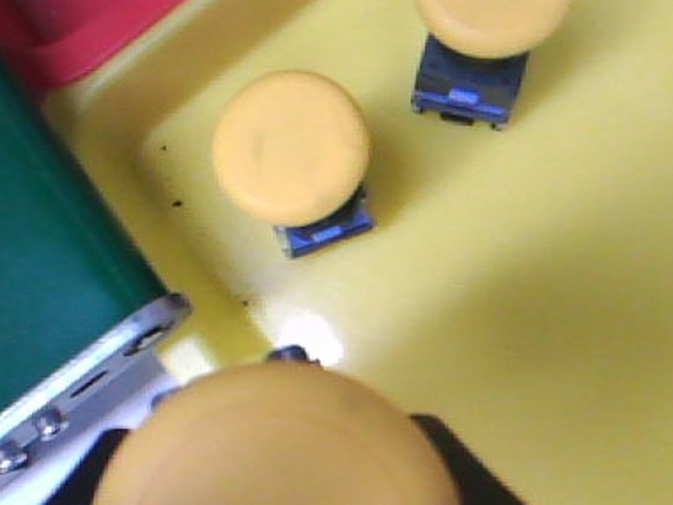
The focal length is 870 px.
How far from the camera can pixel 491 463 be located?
0.893 feet

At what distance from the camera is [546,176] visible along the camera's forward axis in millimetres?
283

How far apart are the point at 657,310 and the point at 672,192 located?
0.121 ft

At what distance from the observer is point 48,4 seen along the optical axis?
0.298m

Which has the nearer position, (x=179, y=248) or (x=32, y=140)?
(x=32, y=140)

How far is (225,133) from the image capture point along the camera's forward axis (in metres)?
0.209

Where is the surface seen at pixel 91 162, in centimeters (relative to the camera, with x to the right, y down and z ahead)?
(-7.4, -2.7, 25.9)

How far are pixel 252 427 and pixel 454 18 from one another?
147mm

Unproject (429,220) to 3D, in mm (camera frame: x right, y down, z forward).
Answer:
(30, -10, 283)

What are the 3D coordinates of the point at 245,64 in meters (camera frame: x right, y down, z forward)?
(-0.031, -0.063, 0.292)

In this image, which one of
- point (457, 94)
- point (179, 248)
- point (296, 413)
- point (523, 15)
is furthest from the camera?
point (179, 248)

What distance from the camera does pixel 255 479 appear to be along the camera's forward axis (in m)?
0.086

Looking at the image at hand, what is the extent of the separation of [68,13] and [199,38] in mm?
57

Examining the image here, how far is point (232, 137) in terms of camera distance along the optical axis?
209mm

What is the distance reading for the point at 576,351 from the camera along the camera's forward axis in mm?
275

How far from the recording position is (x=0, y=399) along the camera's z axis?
0.212m

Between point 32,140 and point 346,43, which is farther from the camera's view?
point 346,43

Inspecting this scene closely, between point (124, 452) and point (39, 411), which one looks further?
point (39, 411)

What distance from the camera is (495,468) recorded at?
0.892 feet

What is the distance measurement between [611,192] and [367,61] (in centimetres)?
8.8

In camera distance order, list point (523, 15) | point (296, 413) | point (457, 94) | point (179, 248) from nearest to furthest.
1. point (296, 413)
2. point (523, 15)
3. point (457, 94)
4. point (179, 248)

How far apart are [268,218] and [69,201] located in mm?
55
